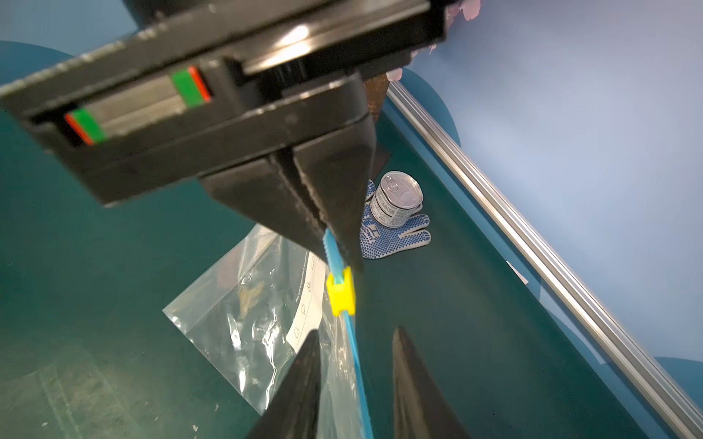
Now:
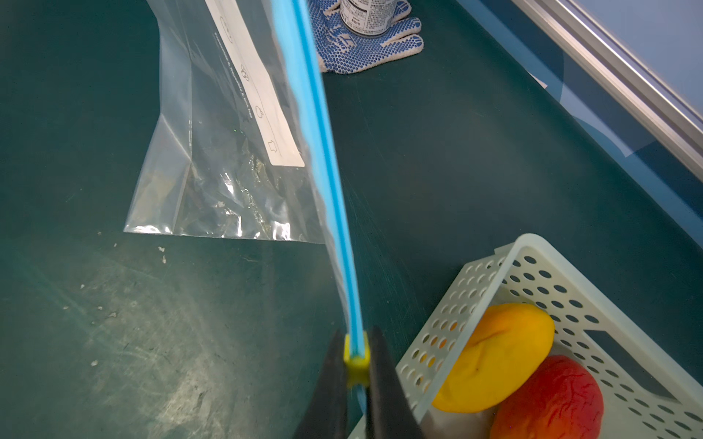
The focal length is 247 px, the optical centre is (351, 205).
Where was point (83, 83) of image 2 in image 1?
[173, 246]
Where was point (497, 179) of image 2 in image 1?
[490, 375]
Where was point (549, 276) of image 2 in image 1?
out of view
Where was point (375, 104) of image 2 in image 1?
[391, 288]
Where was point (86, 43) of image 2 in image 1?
[183, 212]
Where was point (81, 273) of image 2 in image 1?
out of view
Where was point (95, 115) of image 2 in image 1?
[175, 275]
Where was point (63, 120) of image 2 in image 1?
[150, 278]
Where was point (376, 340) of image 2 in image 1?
on the gripper
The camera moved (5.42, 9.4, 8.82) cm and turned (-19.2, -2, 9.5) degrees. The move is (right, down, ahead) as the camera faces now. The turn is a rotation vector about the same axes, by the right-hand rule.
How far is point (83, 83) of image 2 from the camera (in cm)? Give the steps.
Same point in image 1: (173, 246)
Lens distortion: small, but non-square pixels can throw off triangulation
Estimated depth ≈ 25.7 cm
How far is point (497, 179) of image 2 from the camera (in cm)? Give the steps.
Same point in image 1: (490, 375)
Lens distortion: small, but non-square pixels can throw off triangulation
Estimated depth ≈ 30.3 cm
